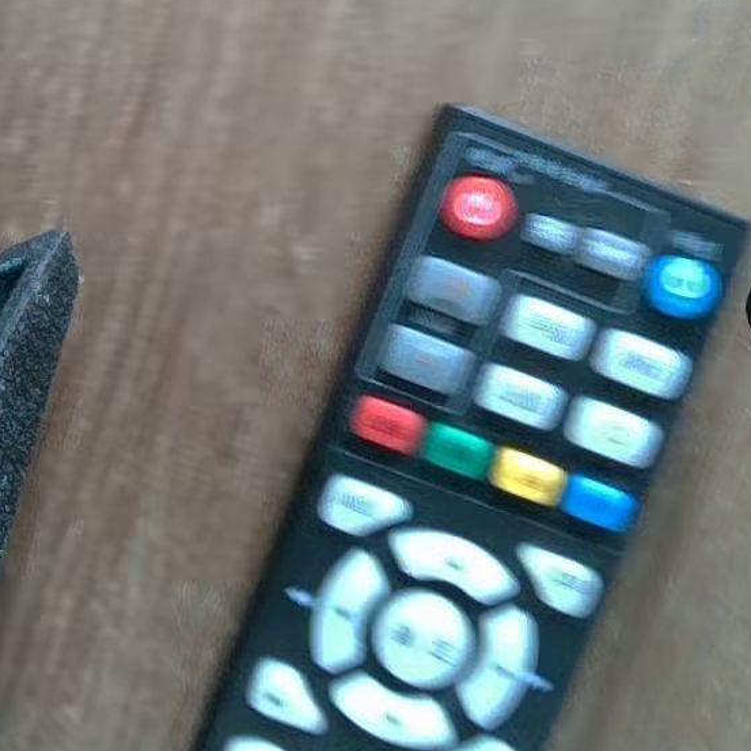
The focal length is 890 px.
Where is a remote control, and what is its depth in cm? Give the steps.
Location: (558, 268)
Endpoints: (319, 428), (624, 547)
Size in the image = sqrt((624 - 319)^2 + (547 - 428)^2) = 327 px
Real size ≈ 5.1 cm
Distance from the camera = focal length * real size / size in the image = 890 * 5.1 / 327 = 13.9 cm
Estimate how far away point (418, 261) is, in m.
0.136
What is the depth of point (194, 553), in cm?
14.9
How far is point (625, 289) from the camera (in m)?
0.136
